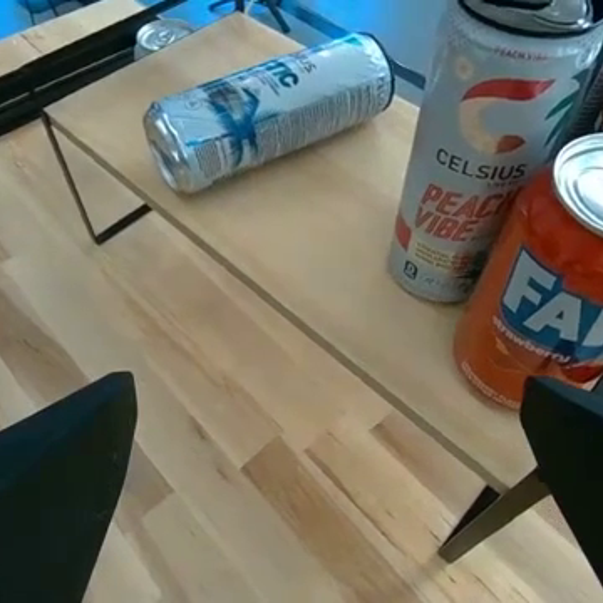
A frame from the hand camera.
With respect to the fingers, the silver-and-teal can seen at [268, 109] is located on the left.
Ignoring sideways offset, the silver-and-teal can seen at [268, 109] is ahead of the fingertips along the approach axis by 245 millimetres.
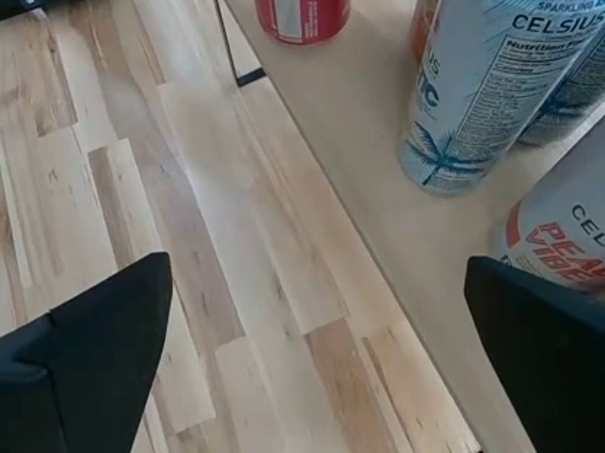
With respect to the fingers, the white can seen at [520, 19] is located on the right.
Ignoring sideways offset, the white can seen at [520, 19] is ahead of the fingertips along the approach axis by 63 millimetres.
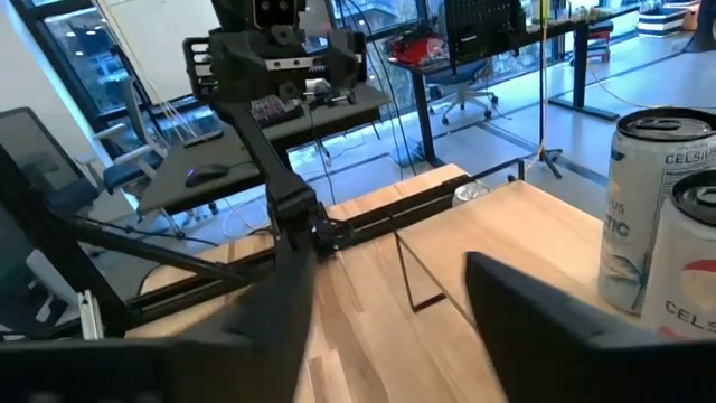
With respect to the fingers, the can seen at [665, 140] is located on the right.
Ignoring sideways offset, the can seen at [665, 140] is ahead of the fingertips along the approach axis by 127 millimetres.
